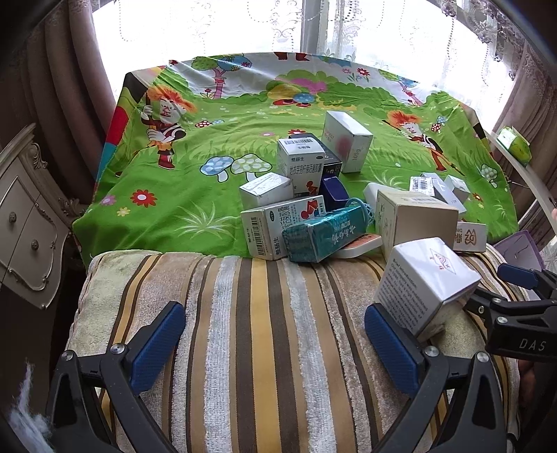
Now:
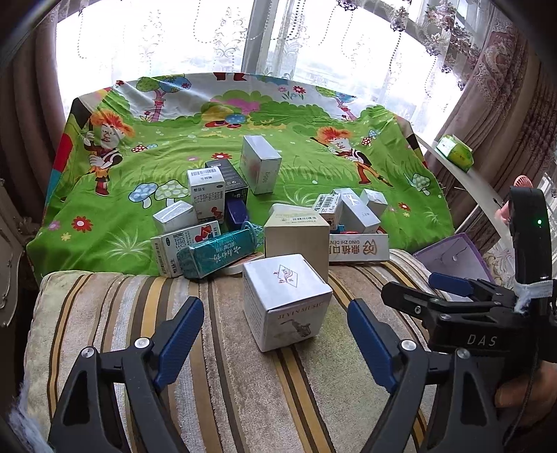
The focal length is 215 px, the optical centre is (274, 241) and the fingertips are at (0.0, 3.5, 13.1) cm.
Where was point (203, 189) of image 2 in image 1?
[301, 159]
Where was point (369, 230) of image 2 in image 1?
[460, 218]
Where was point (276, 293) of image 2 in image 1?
[442, 281]
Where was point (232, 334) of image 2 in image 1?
[366, 331]
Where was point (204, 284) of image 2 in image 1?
[320, 270]
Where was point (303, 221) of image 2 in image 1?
[425, 202]
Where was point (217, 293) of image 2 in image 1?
[340, 281]
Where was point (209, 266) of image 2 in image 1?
[327, 247]
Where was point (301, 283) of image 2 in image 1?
[458, 269]
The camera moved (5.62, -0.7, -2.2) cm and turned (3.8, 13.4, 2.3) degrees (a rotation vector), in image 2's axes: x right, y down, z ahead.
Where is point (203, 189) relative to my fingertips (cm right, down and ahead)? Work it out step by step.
Match in image 1: (301, 159)
Lens distortion: too large to triangulate
Estimated depth ≈ 23.1 cm
Right of the camera ≈ -8.2 cm
Down from the camera ≈ -5.9 cm
From the fingertips = (right, down, depth) - fingertips = (-8.2, -5.9, 23.1) - (0.0, 3.5, 13.1) = (-8.2, -9.4, 10.0) cm
Would the fingertips close on that exact spot? no
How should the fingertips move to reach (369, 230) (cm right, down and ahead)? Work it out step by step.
Match in image 1: (460, 218)
Lens distortion: too large to triangulate
Estimated depth ≈ 29.7 cm
Right of the camera ≈ 14.1 cm
Down from the camera ≈ -1.6 cm
From the fingertips = (right, down, depth) - fingertips = (14.1, -1.6, 29.7) - (0.0, 3.5, 13.1) = (14.1, -5.1, 16.6) cm
Would the fingertips close on that exact spot? no
